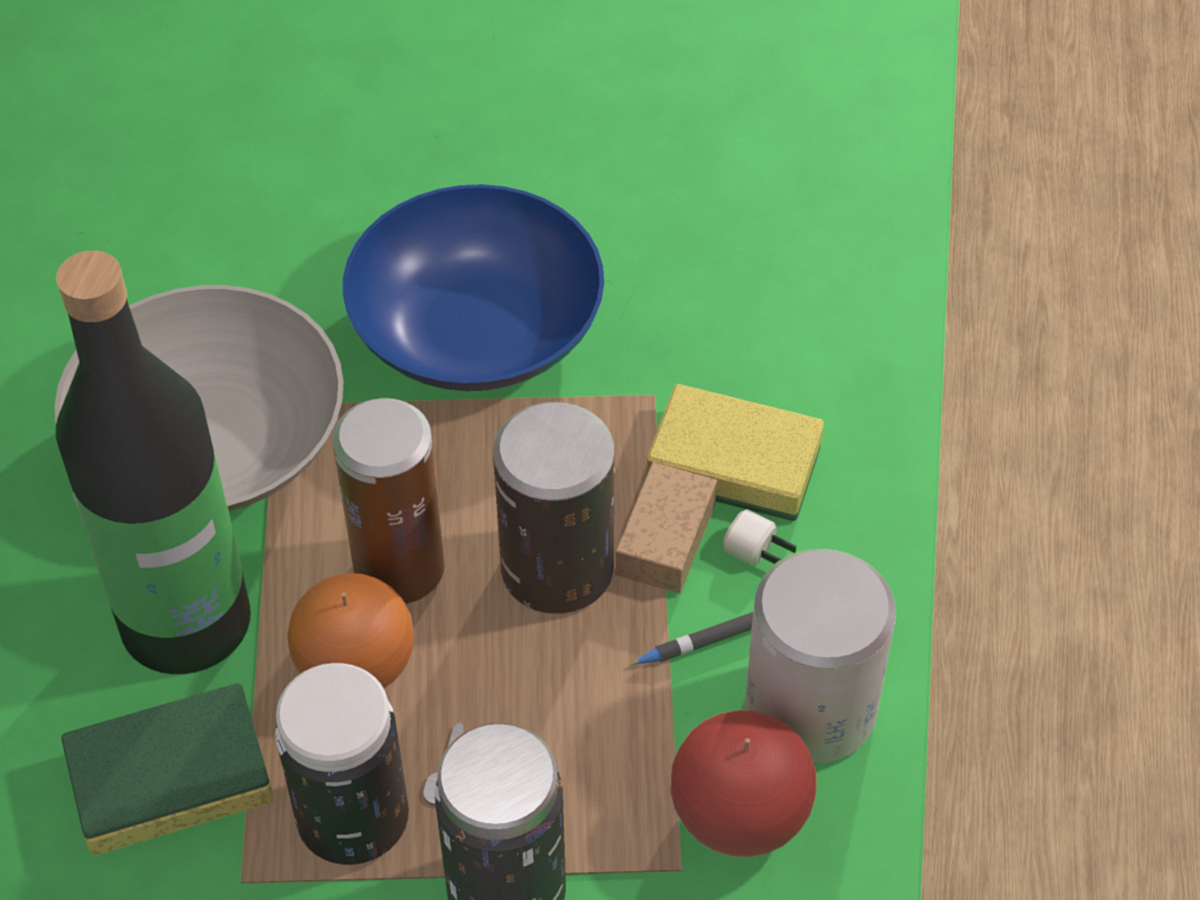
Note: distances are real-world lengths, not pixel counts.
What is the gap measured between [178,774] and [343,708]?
0.135 m

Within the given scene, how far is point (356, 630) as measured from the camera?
4.009 feet

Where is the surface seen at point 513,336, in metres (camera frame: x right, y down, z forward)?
(-0.055, -0.072, 1.420)

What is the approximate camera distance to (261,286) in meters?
1.453

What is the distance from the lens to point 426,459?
121.3 centimetres

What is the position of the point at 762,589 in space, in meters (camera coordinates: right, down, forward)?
(0.085, 0.073, 1.183)

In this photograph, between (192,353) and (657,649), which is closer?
(657,649)

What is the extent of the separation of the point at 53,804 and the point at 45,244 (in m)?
0.414

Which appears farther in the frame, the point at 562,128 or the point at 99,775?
the point at 562,128

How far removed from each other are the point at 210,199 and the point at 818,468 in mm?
450

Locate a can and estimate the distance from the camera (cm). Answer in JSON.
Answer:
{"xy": [390, 496], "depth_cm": 121.4}

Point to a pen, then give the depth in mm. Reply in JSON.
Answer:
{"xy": [698, 639], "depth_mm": 1279}

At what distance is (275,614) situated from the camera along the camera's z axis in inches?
51.22

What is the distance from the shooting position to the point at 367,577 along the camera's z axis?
125.1 cm

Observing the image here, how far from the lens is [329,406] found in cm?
135.3

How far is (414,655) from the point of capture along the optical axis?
1.284 meters

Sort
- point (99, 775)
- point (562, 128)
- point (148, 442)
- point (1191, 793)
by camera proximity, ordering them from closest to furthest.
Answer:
point (148, 442), point (99, 775), point (562, 128), point (1191, 793)

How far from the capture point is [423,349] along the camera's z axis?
1413 mm

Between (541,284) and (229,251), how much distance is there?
0.208m
